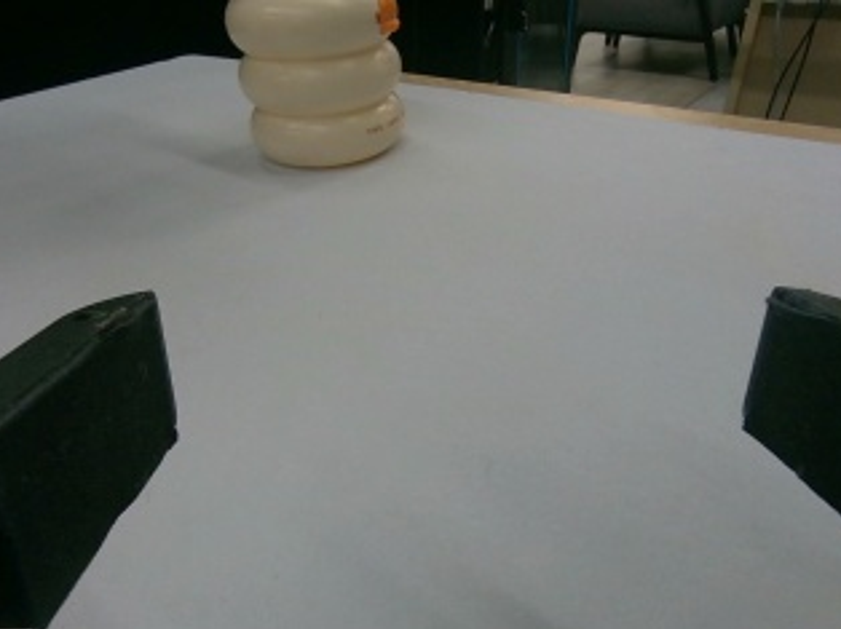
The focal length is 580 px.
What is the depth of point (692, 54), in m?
3.451
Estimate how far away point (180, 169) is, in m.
0.387
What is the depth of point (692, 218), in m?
0.289
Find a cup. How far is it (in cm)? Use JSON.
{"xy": [322, 92], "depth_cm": 33.9}
